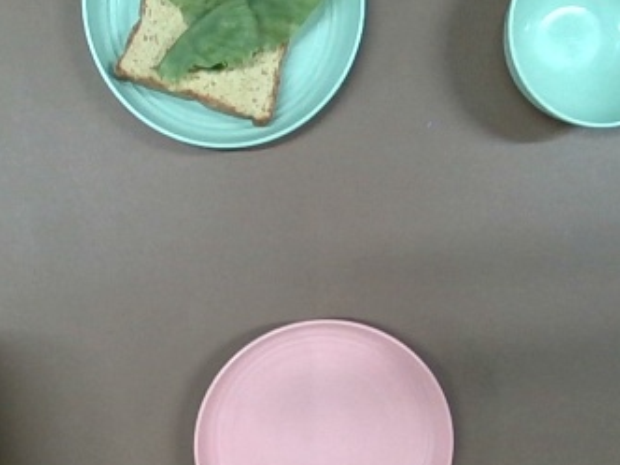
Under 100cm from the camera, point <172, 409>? yes
